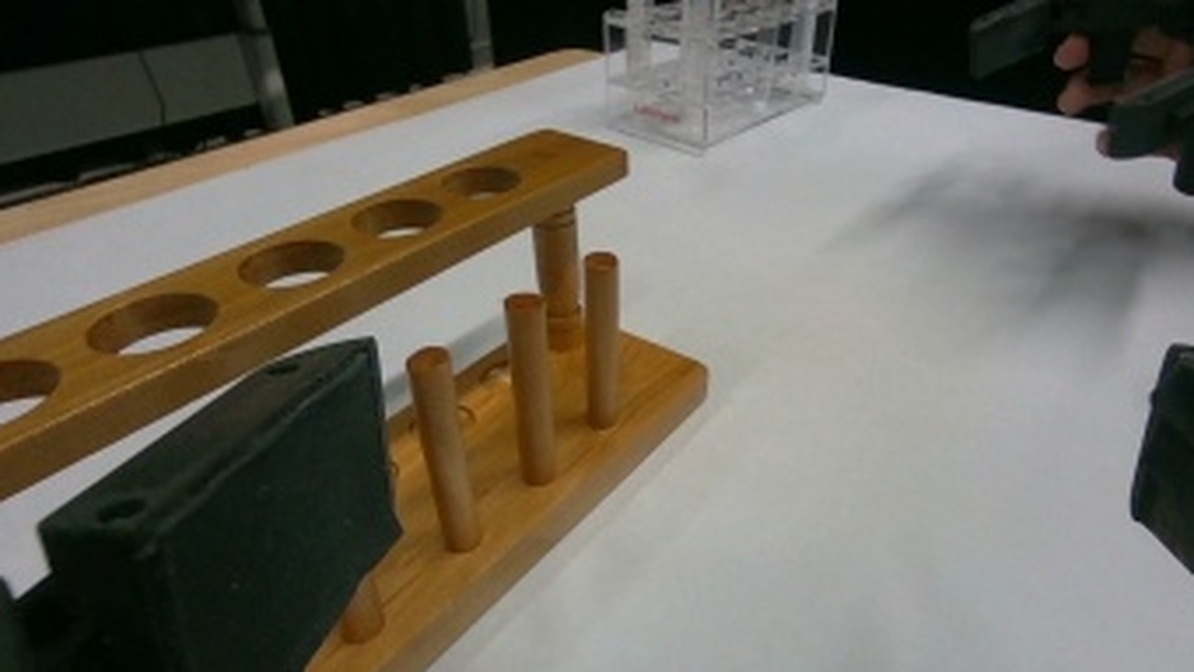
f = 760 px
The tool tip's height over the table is 10cm.
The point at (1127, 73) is 8cm above the table.
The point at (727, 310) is 0cm above the table.
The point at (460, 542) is 2cm above the table.
